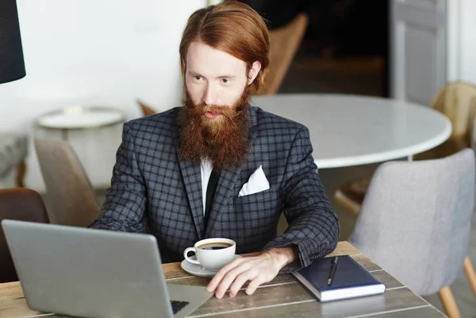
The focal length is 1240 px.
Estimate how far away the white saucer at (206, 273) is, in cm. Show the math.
Opposite edges: (180, 262), (240, 256)
Physical size parallel to the image plane ≈ 13.0 cm
Size in pixels = sqrt((240 - 180)^2 + (262 - 256)^2) = 60 px
Distance from the camera = focal length * physical size / size in pixels = 1240 * 13.0 / 60 = 268.7 cm
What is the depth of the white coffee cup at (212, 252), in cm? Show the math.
Opposite edges: (183, 254), (235, 254)
Physical size parallel to the image plane ≈ 11.2 cm
Size in pixels = 235 - 183 = 52 px
Distance from the camera = focal length * physical size / size in pixels = 1240 * 11.2 / 52 = 267.1 cm
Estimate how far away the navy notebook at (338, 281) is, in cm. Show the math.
Opposite edges: (292, 272), (385, 290)
Physical size parallel to the image plane ≈ 19.4 cm
Size in pixels = sqrt((385 - 292)^2 + (290 - 272)^2) = 95 px
Distance from the camera = focal length * physical size / size in pixels = 1240 * 19.4 / 95 = 253.2 cm
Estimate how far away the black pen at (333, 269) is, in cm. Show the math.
Opposite edges: (336, 256), (329, 286)
Physical size parallel to the image plane ≈ 6.5 cm
Size in pixels = sqrt((336 - 329)^2 + (286 - 256)^2) = 31 px
Distance from the camera = focal length * physical size / size in pixels = 1240 * 6.5 / 31 = 260.0 cm
